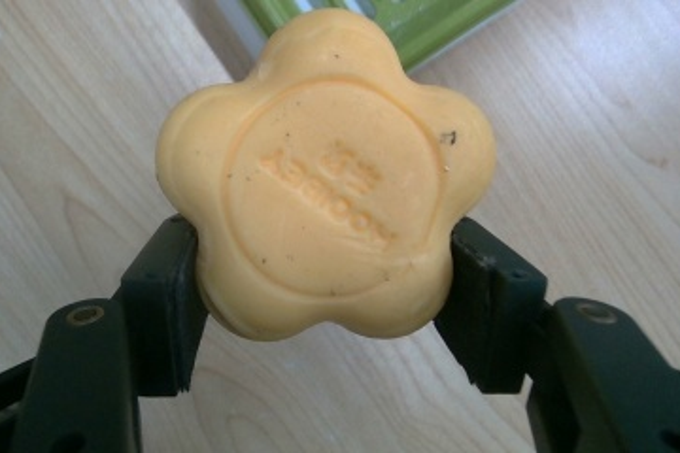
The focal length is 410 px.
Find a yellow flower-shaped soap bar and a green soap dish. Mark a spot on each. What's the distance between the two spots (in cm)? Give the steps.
Yellow flower-shaped soap bar: pixel (327, 157), depth ~ 6.8 cm
Green soap dish: pixel (424, 23), depth ~ 12.2 cm
Offset in the image plane ~ 6.0 cm
Depth offset = 12.2 - 6.8 = 5.4 cm
Straight-line distance = sqrt(offset in the image plane**2 + depth offset**2) = sqrt(6.0**2 + 5.4**2) = 8.1 cm
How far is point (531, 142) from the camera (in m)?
0.18
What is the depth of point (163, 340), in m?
0.07
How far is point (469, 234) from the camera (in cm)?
8.2
